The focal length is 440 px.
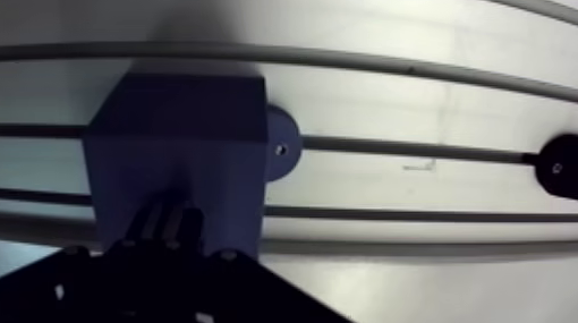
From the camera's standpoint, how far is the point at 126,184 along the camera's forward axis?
0.554 ft

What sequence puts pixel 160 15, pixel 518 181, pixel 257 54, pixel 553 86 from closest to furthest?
pixel 160 15 → pixel 257 54 → pixel 553 86 → pixel 518 181

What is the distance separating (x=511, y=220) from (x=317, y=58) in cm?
19.3

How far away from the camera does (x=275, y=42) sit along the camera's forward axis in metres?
0.21

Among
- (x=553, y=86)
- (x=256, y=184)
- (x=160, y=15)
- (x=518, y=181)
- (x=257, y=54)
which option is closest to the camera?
(x=256, y=184)

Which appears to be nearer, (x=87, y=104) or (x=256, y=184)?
(x=256, y=184)

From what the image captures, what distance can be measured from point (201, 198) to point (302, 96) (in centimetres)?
8.6

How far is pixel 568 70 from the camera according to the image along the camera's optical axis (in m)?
0.23

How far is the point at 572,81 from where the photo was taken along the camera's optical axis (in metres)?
0.23

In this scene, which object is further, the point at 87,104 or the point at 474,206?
the point at 474,206

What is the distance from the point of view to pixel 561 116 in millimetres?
245

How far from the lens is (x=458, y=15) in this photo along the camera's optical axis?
0.21 metres

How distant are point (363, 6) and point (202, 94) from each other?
0.09m

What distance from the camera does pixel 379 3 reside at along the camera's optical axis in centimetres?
20.5

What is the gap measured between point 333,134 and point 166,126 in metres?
0.10

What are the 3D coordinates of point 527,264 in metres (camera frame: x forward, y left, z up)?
(0.302, -0.192, -0.080)

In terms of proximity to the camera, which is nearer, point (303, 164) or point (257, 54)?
point (257, 54)

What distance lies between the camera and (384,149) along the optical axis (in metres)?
0.26

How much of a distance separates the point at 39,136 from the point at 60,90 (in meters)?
0.04

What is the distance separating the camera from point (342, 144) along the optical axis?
0.25 meters

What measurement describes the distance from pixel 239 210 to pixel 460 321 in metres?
0.26

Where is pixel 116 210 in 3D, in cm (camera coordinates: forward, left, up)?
(17.4, 7.3, -2.1)

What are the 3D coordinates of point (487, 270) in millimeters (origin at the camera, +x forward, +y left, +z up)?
(300, -154, -81)
